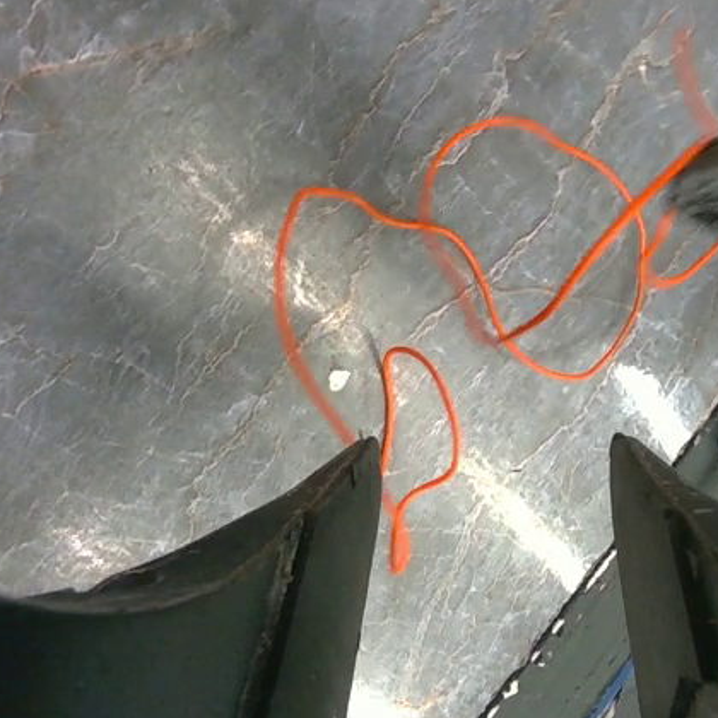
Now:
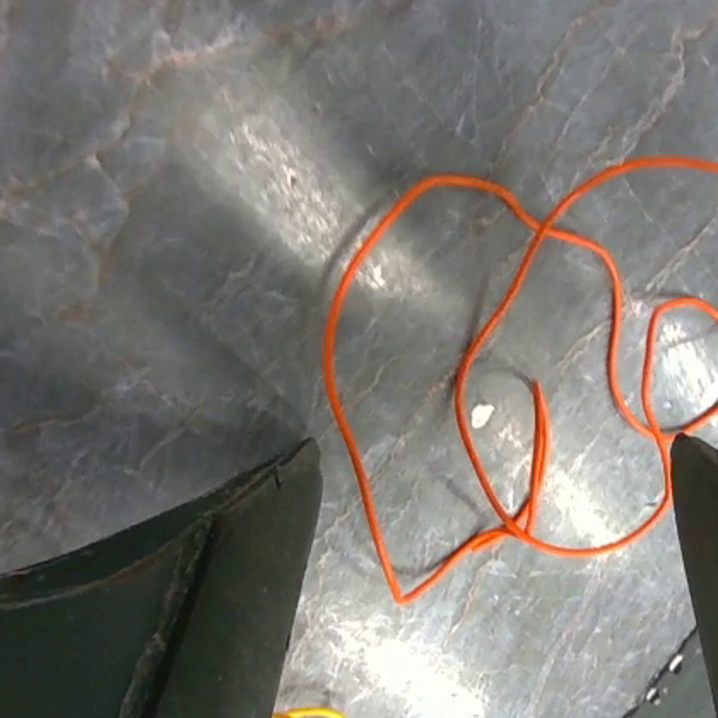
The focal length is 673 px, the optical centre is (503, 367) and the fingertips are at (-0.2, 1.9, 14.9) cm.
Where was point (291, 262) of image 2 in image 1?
[151, 239]
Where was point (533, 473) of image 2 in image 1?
[388, 437]
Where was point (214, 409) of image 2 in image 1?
[85, 363]
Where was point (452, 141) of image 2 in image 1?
[294, 141]
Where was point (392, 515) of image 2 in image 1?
[258, 467]
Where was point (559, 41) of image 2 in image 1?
[388, 61]
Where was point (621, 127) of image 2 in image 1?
[452, 133]
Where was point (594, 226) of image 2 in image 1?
[433, 217]
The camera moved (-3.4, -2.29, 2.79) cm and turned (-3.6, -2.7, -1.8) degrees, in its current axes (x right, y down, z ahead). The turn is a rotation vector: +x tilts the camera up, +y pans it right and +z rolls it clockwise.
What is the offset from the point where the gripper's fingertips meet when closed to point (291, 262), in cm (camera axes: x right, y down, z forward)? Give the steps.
Same point in image 1: (151, 239)
Lens distortion: small
Corrected for the turn = (151, 239) rotated by (3.6, 2.7, 1.8) degrees = (191, 188)
Parallax in x = 191 − 291 = -100 px
Pixels from centre = 191 − 503 = -312 px
Depth = (focal length × move right − pixels from centre × move ahead) / parallax = (673 × (-3.4) − (-312) × 2.79) / (-100) = (-2288.2 − (-870.48)) / (-100) = -1417.72 / (-100) = 14.2 cm
Right of the camera = (x − centre x) × depth / focal length = (291 − 503) × 14.2 / 673 = -4.5 cm
Down from the camera = (y − centre y) × depth / focal length = (262 − 367) × 14.2 / 673 = -2.2 cm
Offset = (right, down, depth) − fingertips = (-4.5, -2.2, 14.2) − (-0.2, 1.9, 14.9) = (-4.3, -4.1, -0.7) cm
Would closing now pinch that exact spot? no
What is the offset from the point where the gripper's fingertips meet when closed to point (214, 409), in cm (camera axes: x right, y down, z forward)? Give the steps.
Same point in image 1: (85, 363)
Lens distortion: small
Corrected for the turn = (85, 363) rotated by (3.6, 2.7, 1.8) degrees = (128, 309)
Parallax in y = 309 − 409 = -100 px
Pixels from centre = 309 − 367 = -58 px
Depth = (focal length × move down − pixels from centre × move ahead) / parallax = (673 × (-2.29) − (-58) × 2.79) / (-100) = (-1541.17 − (-161.82)) / (-100) = -1379.35 / (-100) = 13.8 cm
Right of the camera = (x − centre x) × depth / focal length = (214 − 503) × 13.8 / 673 = -5.9 cm
Down from the camera = (y − centre y) × depth / focal length = (409 − 367) × 13.8 / 673 = 0.9 cm
Offset = (right, down, depth) − fingertips = (-5.9, 0.9, 13.8) − (-0.2, 1.9, 14.9) = (-5.7, -1.0, -1.1) cm
Would closing now pinch that exact spot? no
